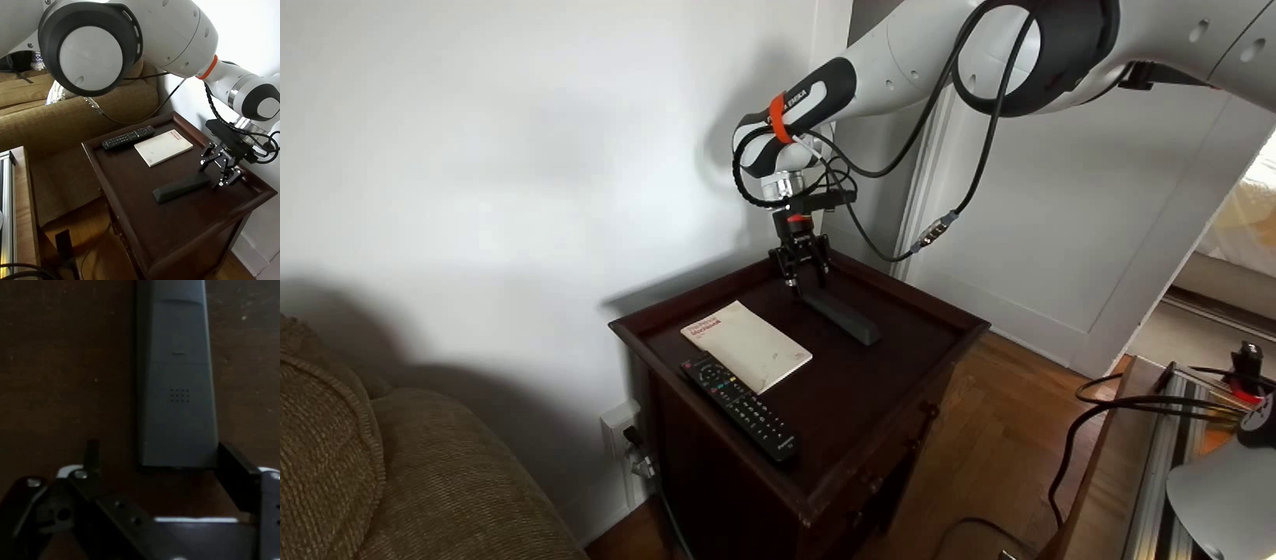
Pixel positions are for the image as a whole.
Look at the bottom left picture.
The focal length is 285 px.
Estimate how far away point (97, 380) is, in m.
0.181
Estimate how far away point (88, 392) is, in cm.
17.9
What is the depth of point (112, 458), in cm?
17.1
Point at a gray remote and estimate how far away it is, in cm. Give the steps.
Location: (178, 377)
Edge pixels: (136, 374), (211, 372)
Apparent size = √((211 - 136)² + (374 - 372)²) = 75 px
Actual size ≈ 4.4 cm
Distance from the camera = focal length · actual size / apparent size = 285 · 4.4 / 75 = 16.7 cm
